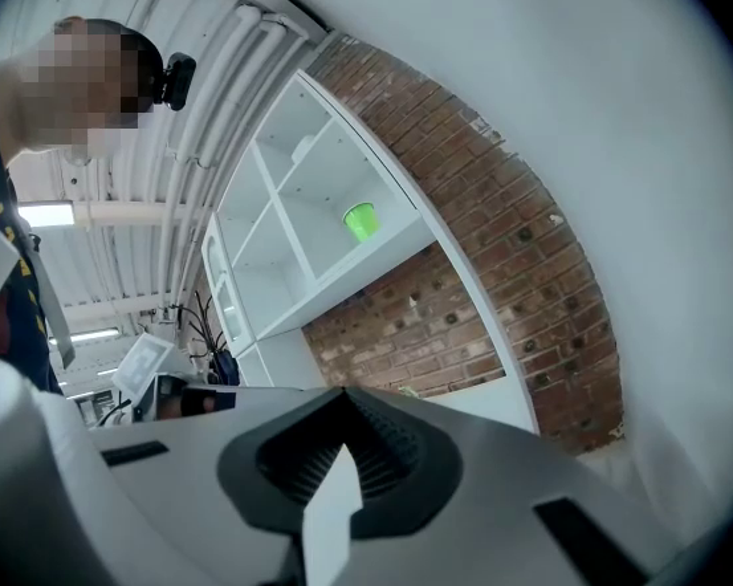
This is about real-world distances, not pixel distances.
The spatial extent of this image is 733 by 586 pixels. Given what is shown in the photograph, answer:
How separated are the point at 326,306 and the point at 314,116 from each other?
72.6cm

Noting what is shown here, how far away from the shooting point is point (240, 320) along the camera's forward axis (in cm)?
69.6

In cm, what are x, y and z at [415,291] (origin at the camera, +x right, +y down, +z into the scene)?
(16.8, -0.7, 67.9)

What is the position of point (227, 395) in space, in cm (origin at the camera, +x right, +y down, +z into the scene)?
(-10.7, 8.2, 12.5)

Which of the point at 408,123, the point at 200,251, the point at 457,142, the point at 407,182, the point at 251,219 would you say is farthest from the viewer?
the point at 200,251

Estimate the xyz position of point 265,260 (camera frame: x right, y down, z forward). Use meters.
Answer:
(-0.448, -0.146, 0.819)

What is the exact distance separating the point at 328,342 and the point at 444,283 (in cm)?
58.6

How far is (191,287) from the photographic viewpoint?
2.264 meters

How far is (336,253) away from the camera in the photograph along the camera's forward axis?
22.71 inches

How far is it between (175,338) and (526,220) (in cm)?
517.2

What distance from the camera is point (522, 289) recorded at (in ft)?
1.680

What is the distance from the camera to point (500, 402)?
45.8 centimetres

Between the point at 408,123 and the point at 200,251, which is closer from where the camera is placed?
the point at 408,123

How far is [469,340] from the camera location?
1.997 feet

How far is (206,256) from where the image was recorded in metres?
0.874

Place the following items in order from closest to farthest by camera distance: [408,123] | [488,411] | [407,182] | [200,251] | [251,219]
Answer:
[407,182], [488,411], [408,123], [251,219], [200,251]

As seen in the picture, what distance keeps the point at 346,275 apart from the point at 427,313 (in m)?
0.359

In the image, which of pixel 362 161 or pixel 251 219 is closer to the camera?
pixel 362 161

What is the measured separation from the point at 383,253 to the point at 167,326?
434.6 centimetres

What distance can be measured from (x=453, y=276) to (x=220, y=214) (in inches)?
41.20

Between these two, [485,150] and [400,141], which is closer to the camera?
[485,150]

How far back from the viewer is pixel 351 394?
0.096 m

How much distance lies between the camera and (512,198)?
488mm
